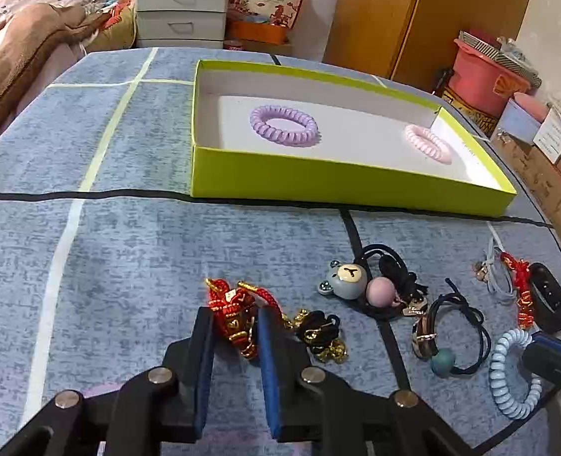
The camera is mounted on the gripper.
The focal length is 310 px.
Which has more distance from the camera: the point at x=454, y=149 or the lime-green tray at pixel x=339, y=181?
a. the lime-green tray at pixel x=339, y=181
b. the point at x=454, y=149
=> b
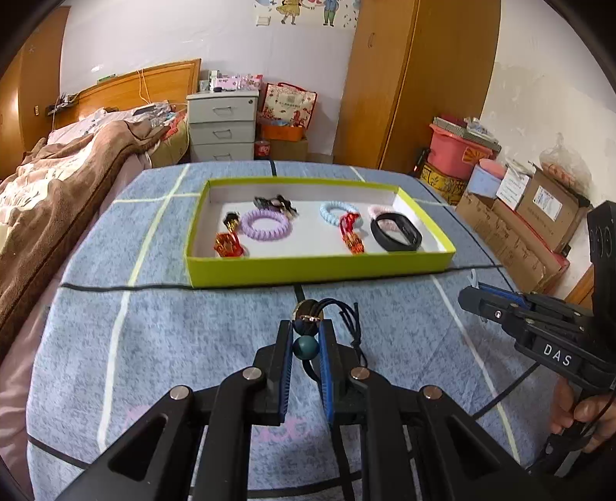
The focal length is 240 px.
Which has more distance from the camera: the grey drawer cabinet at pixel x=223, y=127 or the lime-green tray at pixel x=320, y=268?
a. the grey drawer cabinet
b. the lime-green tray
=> a
